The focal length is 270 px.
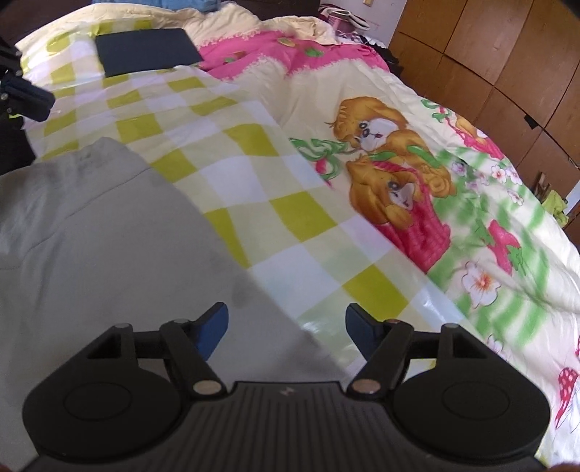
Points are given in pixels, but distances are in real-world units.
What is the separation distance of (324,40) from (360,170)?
31.08 inches

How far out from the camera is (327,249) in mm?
255

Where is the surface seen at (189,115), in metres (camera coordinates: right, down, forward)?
(-0.133, -0.171, 0.319)

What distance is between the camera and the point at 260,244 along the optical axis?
0.23 metres

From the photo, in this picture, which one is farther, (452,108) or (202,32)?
(452,108)

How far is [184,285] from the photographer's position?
0.17 meters

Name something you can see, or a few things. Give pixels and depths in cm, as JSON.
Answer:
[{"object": "pants", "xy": [109, 236], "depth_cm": 18.5}, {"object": "checked sheet", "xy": [232, 120], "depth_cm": 30.9}, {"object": "cartoon quilt", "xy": [399, 163], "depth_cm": 35.9}]

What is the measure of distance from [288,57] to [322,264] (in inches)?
21.38

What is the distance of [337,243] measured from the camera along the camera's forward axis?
0.863 feet

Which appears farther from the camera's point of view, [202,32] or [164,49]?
[202,32]

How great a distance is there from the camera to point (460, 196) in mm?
366

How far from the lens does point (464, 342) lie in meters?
0.07

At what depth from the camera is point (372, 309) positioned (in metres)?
0.22

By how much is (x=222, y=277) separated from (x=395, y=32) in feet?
7.20

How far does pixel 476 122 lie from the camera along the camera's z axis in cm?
134.9

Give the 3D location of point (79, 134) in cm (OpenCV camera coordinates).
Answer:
(-27.0, -13.9, 25.2)

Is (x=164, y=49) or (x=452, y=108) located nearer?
(x=164, y=49)

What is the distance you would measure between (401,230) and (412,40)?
1.97 m
